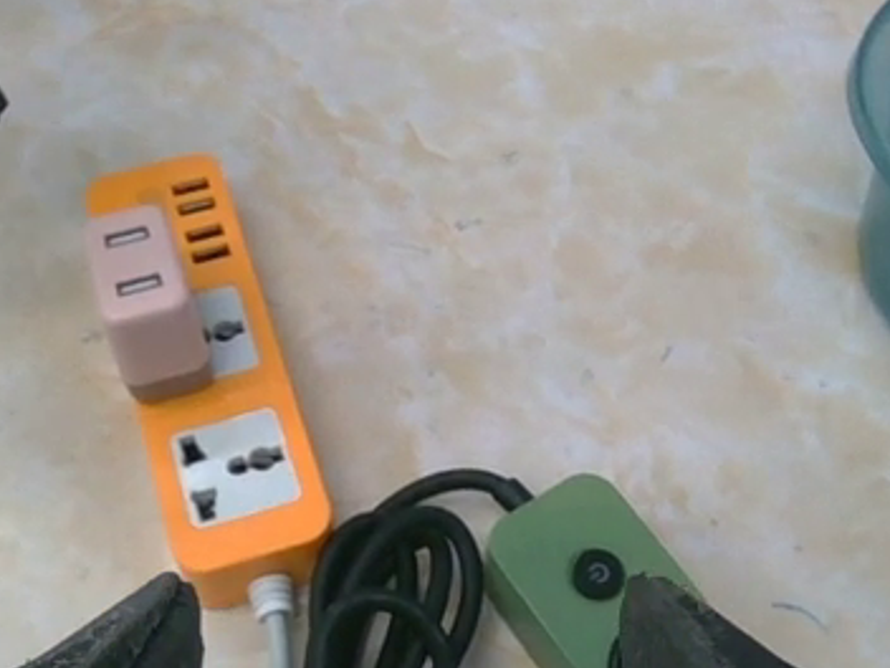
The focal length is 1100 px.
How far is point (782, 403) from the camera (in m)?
0.387
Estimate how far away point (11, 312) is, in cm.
39.3
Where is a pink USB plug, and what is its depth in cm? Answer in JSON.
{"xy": [135, 266], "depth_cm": 31.1}
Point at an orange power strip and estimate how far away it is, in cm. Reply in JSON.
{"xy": [241, 484], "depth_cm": 33.1}
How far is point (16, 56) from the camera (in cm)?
45.2
